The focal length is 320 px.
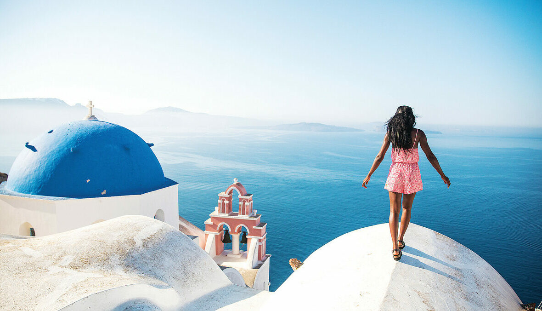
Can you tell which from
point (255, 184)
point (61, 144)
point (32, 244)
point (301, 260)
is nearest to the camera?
point (32, 244)

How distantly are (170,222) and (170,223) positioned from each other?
16mm

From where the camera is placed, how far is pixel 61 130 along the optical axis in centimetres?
950

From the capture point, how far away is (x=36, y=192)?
8.70 meters

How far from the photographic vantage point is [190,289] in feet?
17.1

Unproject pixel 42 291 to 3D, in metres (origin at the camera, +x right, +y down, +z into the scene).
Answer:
(-2.52, 1.50, 3.50)

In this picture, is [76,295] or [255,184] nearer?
[76,295]

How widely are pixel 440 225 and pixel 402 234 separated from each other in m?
36.1

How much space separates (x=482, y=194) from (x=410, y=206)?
53960 mm

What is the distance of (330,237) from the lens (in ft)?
103

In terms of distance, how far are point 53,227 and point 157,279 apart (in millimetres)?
5577

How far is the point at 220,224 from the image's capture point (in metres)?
12.5

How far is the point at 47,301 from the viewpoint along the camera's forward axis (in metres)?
3.32

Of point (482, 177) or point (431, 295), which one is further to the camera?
point (482, 177)

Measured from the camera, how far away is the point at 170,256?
18.0 feet

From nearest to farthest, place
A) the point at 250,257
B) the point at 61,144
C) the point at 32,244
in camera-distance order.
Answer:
the point at 32,244 < the point at 61,144 < the point at 250,257

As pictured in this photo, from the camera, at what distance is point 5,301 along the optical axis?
3291mm

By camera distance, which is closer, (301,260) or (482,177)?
(301,260)

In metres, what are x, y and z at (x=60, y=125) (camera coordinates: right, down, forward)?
(-6.48, -0.93, 9.80)

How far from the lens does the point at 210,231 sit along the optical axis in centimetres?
1256

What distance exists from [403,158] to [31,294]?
4.43 meters

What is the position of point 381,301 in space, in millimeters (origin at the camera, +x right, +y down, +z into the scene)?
(1133, 1496, 3264)

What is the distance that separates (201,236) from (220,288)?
816 cm
